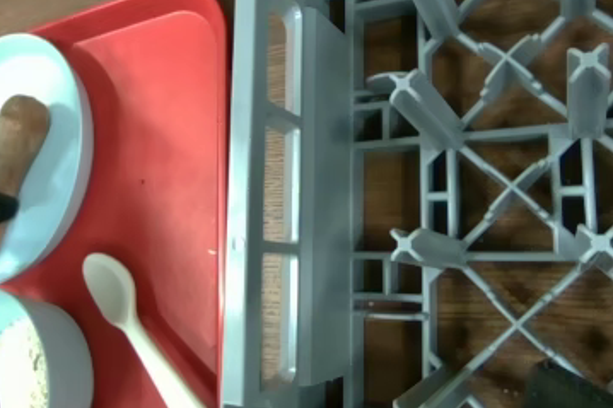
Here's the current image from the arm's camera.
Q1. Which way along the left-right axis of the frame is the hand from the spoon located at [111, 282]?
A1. right

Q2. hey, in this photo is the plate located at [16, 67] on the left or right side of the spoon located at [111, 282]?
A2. left

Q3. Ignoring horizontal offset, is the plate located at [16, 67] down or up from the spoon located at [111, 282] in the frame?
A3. up

